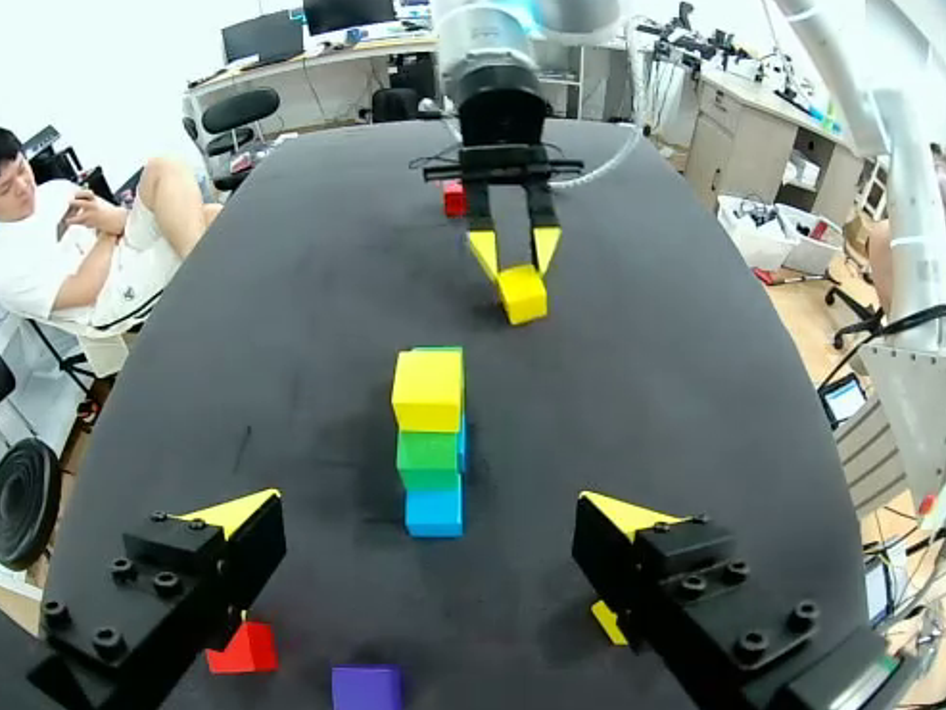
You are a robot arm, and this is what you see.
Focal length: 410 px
Query: To shove the red cube at (242, 647) toward the middle of the image, which side of it do you press on, right or left?
Result: left
Query: In pixel coordinates where y counts downward from the top row, which of the red cube at (242, 647) or the pyramid has the smaller y value?
Result: the pyramid
Query: To approach the red cube at (242, 647) from the side facing the pyramid, do I come in from the right or left, in the camera view?
Result: right
Query: If y coordinates were measured upward from the bottom edge of the photo, which of the red cube at (242, 647) or the pyramid would have the smaller y?
Result: the red cube
